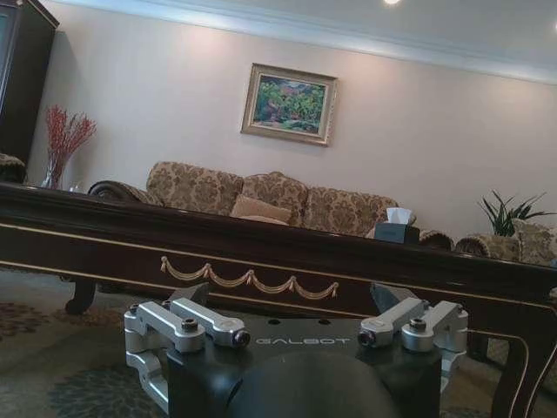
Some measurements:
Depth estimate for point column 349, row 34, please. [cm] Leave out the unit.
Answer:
327.8
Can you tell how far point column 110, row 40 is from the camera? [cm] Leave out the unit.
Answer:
318.8
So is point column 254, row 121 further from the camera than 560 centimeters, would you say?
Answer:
No
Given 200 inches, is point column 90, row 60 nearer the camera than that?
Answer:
Yes
